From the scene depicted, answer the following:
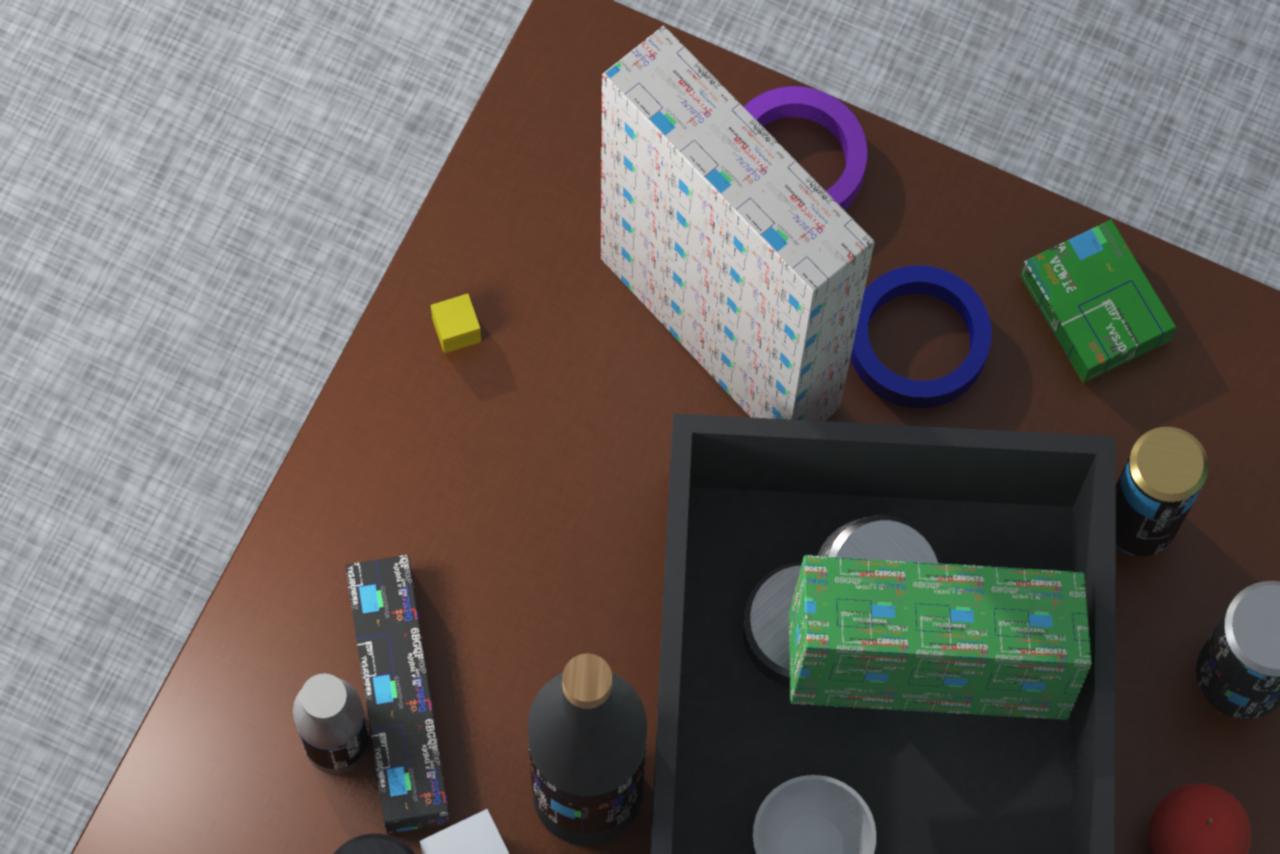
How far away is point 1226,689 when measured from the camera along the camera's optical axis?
2301 mm

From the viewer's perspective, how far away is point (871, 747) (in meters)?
2.34

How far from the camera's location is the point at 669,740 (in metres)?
2.21

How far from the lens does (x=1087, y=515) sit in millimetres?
2315

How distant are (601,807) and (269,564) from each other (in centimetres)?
32.8

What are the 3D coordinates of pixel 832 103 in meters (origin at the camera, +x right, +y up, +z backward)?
(0.141, 0.237, -2.474)

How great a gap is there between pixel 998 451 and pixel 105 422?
1.19 metres

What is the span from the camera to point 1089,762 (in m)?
2.24

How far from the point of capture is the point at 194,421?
3215 mm

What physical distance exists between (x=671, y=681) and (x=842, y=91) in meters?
1.23

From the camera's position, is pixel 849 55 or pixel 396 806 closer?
pixel 396 806

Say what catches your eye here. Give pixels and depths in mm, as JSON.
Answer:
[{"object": "box", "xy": [938, 637], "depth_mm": 2200}]

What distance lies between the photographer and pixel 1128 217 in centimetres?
329.9

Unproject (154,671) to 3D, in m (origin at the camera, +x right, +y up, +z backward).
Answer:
(-0.450, -0.227, -3.133)

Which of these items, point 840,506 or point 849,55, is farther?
point 849,55

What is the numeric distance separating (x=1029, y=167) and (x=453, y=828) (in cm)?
129.2

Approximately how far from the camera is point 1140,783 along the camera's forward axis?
233.3 centimetres

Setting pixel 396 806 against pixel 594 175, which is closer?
pixel 396 806
